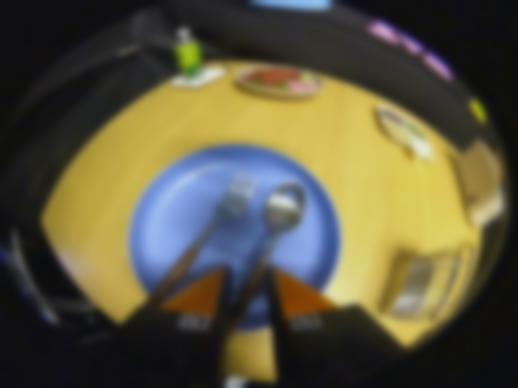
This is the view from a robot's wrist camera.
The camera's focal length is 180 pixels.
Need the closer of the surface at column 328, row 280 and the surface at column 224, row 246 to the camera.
surface at column 328, row 280

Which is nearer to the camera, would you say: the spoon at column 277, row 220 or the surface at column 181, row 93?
spoon at column 277, row 220

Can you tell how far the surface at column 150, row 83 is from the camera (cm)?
52.0

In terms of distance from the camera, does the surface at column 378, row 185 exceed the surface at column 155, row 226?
Yep.

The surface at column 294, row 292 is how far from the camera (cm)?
9.6

